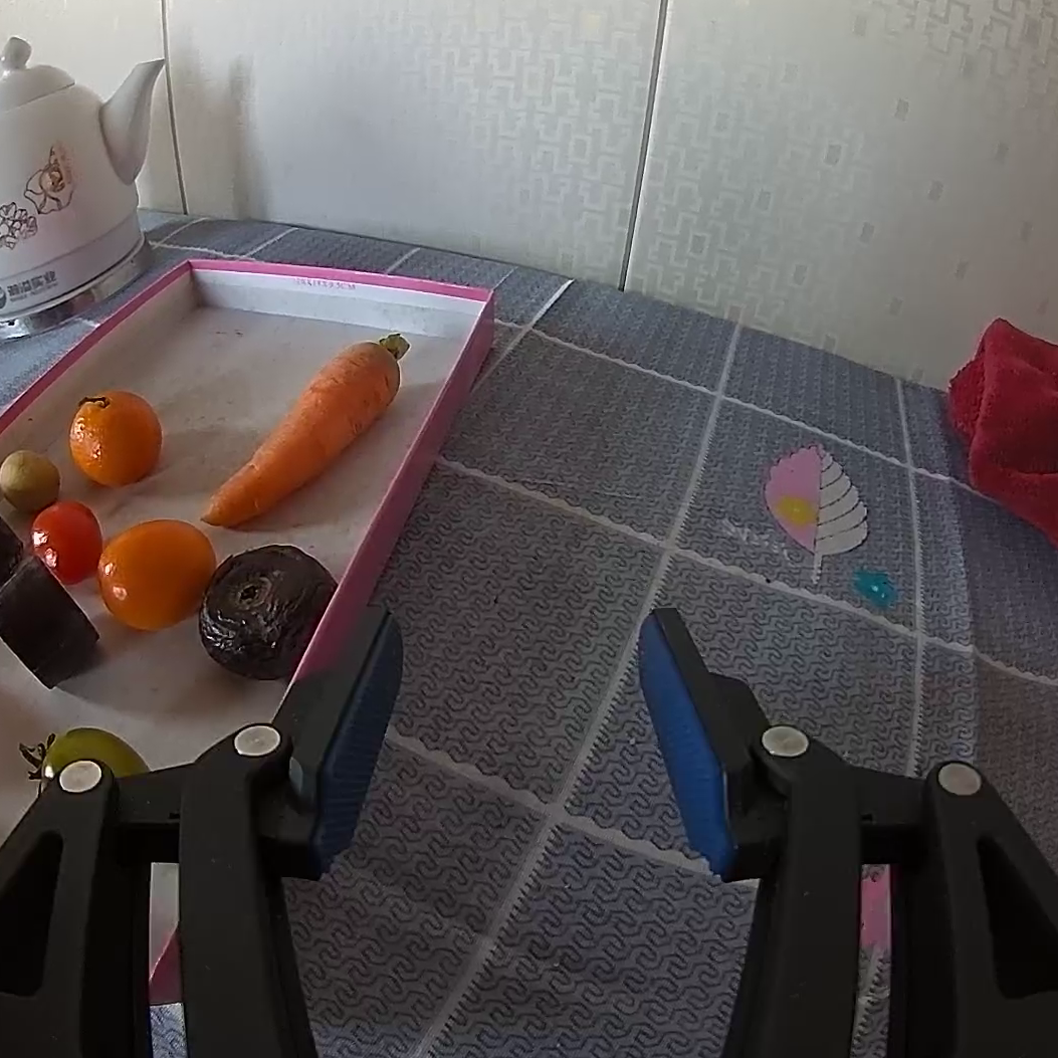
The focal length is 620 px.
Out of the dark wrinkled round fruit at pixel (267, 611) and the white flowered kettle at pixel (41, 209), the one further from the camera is the white flowered kettle.
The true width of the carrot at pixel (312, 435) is 26 millimetres.
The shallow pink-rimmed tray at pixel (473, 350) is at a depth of 261 millimetres.
